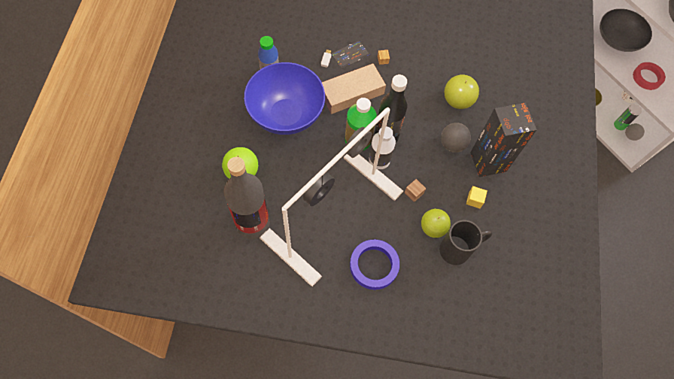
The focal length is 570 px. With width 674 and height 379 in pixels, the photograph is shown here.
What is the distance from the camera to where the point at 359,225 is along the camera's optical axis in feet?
4.22

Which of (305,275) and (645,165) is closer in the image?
(305,275)

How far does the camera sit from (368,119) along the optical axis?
125.1cm

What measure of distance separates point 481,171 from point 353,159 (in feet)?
0.99

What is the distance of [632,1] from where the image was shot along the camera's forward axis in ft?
6.28

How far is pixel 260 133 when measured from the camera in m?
1.37

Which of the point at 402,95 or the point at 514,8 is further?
the point at 514,8

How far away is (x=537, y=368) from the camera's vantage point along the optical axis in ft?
3.85

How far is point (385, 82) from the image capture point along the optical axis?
1.44m

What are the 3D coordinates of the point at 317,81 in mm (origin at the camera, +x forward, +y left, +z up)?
(1359, 48, 259)

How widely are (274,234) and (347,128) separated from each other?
11.61 inches

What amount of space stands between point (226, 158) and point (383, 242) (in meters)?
0.40

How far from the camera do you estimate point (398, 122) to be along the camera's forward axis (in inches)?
50.13

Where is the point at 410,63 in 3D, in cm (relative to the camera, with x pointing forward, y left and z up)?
(147.1, -19.1, 32.8)

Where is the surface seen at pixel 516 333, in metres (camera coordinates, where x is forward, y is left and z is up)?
(1.201, -0.381, -0.306)

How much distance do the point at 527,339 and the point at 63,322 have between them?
161.1 cm

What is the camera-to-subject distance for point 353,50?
147.9 centimetres

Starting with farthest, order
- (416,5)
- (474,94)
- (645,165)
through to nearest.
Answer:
(645,165) → (416,5) → (474,94)

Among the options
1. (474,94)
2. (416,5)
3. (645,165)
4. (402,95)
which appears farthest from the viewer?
(645,165)

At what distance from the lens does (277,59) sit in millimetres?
1365

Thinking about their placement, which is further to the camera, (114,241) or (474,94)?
(474,94)

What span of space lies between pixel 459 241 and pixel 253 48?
71.8 cm

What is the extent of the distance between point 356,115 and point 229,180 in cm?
33.6
